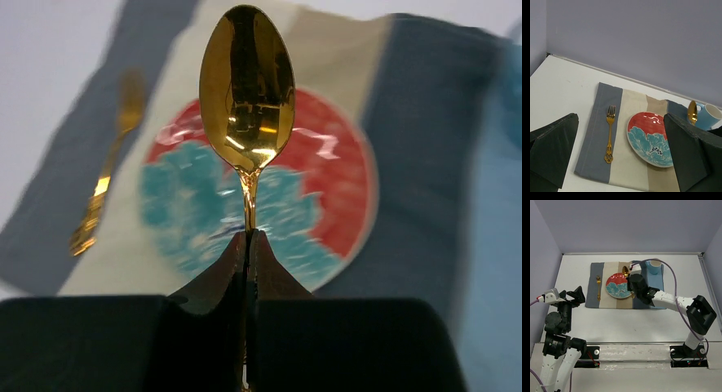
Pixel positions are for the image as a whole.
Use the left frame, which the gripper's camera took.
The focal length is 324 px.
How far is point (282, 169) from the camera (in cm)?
31.1
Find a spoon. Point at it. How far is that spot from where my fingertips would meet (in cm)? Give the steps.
Where the fingertips would meet: pixel (251, 239), depth ≈ 14.9 cm
Spoon: pixel (246, 86), depth ≈ 13.3 cm
Forward = object depth − fingertip depth = 13.3 − 14.9 = -1.6 cm
Right of the fingertips ≈ -0.1 cm
Down from the fingertips ≈ -6.6 cm
Distance = √(forward² + right² + down²) = √((-1.6)² + (-0.1)² + (-6.6)²) = 6.8 cm
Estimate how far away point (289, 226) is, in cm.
29.2
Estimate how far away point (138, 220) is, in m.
0.314
